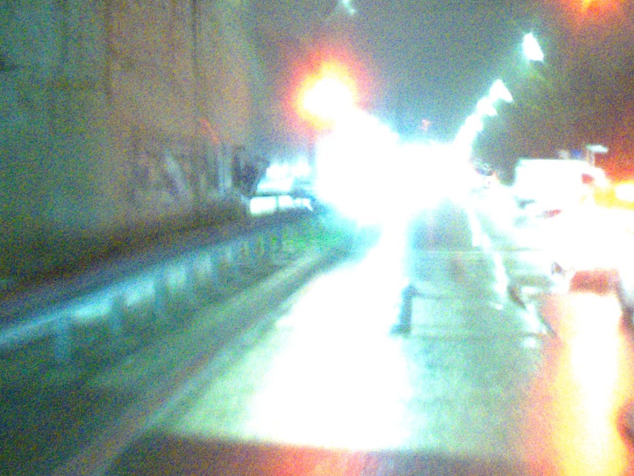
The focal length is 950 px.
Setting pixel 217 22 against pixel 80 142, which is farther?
pixel 217 22

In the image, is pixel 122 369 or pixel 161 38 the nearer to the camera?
pixel 122 369

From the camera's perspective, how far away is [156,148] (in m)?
11.4

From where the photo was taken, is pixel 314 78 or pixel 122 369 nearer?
pixel 122 369

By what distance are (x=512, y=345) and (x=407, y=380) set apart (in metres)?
1.79

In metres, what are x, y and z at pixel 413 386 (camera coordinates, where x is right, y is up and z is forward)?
(0.72, -1.05, 7.08)

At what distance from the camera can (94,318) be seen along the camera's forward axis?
9.51 m

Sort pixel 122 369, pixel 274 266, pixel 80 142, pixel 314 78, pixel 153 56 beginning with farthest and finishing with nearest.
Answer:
pixel 314 78 → pixel 274 266 → pixel 153 56 → pixel 80 142 → pixel 122 369

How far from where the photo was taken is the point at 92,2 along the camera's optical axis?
955 cm

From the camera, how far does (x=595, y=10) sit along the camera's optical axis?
22308 mm

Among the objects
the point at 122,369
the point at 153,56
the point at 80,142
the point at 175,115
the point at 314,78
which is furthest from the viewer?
the point at 314,78

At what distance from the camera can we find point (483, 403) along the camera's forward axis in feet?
21.2

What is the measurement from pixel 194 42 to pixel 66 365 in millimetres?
7161

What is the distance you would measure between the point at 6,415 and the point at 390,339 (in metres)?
4.05

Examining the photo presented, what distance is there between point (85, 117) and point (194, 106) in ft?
12.6

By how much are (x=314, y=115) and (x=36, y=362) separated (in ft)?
55.0

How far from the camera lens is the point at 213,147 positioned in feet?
47.6

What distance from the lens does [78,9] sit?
9469 mm

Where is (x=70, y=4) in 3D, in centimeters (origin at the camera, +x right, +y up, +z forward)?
(-239, 217, 943)

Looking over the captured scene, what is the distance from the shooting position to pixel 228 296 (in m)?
10.9

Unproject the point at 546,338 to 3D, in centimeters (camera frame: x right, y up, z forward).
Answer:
(221, -93, 910)

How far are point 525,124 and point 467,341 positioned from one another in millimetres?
59299

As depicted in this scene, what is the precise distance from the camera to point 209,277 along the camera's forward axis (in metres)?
13.3
